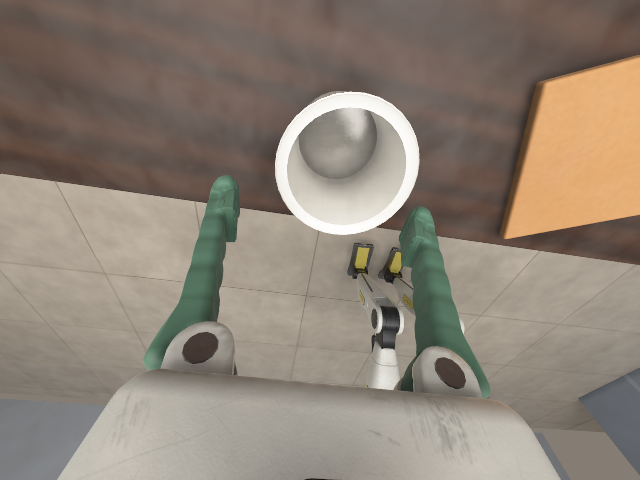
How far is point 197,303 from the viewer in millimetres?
80

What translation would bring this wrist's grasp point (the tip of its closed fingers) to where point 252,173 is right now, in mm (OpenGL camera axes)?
(-73, 46, -63)

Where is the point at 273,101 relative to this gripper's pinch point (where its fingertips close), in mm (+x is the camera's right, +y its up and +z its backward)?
(-44, 98, -25)

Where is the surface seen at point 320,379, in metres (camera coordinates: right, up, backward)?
(0.005, -1.303, -2.137)

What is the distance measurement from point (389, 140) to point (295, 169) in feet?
0.242

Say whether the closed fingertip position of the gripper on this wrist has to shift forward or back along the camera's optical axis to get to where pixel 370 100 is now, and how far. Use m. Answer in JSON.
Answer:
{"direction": "back", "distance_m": 0.057}

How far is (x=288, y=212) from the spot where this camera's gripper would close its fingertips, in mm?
98

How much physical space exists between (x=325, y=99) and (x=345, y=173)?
11.9 cm

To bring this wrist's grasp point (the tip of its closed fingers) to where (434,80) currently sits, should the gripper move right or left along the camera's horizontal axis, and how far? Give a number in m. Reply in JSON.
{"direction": "right", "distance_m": 0.093}

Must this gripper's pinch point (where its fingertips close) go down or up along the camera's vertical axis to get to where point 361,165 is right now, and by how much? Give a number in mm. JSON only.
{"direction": "up", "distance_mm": 52}

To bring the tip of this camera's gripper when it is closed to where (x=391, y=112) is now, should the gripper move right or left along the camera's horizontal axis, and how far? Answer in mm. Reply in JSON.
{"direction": "right", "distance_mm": 35}

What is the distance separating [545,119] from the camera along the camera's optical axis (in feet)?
0.646

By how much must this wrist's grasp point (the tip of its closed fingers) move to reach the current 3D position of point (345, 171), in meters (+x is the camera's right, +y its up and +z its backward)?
(0.023, 0.047, -0.058)

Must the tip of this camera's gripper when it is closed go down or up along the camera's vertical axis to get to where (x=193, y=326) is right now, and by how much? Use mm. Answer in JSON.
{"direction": "down", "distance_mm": 50}

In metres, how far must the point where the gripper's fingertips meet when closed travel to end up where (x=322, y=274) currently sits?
1.191

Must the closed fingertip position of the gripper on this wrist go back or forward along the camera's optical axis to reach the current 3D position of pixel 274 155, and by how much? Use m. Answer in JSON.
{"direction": "forward", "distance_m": 0.052}

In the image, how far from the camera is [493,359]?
6.264 feet

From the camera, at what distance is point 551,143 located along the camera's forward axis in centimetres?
20.8

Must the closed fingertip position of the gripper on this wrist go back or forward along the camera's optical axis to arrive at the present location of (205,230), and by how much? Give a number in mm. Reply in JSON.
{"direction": "back", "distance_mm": 61}
